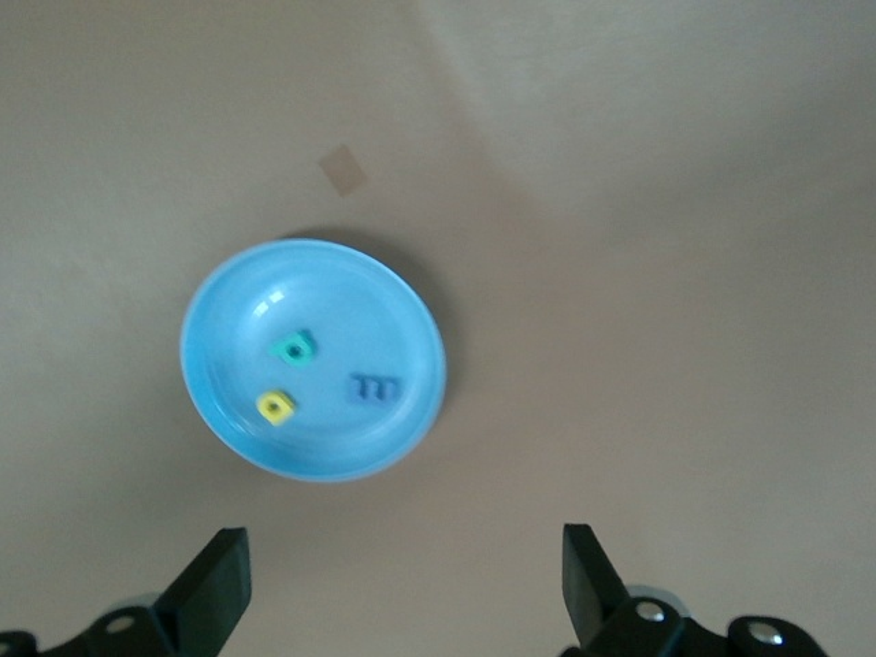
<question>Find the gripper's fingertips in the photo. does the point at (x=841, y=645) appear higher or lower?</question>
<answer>The point at (x=841, y=645) is lower in the photo.</answer>
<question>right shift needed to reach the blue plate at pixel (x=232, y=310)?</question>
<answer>no</answer>
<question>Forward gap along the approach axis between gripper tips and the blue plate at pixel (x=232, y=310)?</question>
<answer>24.4 centimetres in the pointing direction.</answer>
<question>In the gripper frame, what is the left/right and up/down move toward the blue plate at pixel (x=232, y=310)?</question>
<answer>You'd move 15.0 centimetres left and 6.0 centimetres up.</answer>
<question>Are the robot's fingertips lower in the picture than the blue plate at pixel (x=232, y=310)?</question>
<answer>Yes.</answer>
